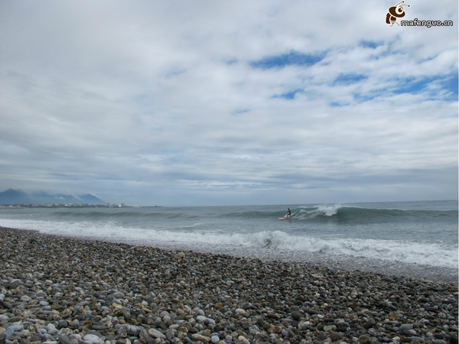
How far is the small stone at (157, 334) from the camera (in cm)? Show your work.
Endpoints: (148, 329), (164, 338)
Physical size ≈ 23.2 cm
Apparent size = √((164 − 148)² + (338 − 329)²) = 18 px
Focal length ≈ 300 px
Depth = focal length × physical size ÷ apparent size = 300 × 23.2 ÷ 18 = 386.7 cm
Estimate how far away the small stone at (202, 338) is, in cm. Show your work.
Endpoints: (191, 335), (210, 340)
Physical size ≈ 26.1 cm
Apparent size = √((210 − 191)² + (340 − 335)²) = 20 px
Depth = focal length × physical size ÷ apparent size = 300 × 26.1 ÷ 20 = 391.5 cm
